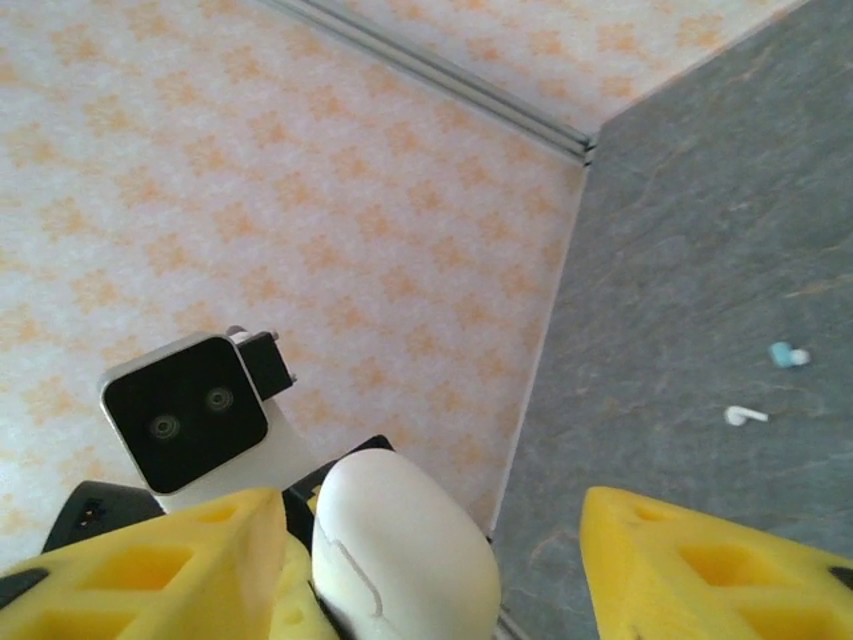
**Question:** Swinging the camera to the left, is the teal earbud near x=787, y=356 lost from view later or earlier than the middle of the current shot?
a) earlier
b) later
**Answer:** a) earlier

**Question:** To open up the sideways distance to the teal earbud near x=787, y=356, should the arm shift right or left as seen by the wrist camera?
a) right
b) left
**Answer:** b) left

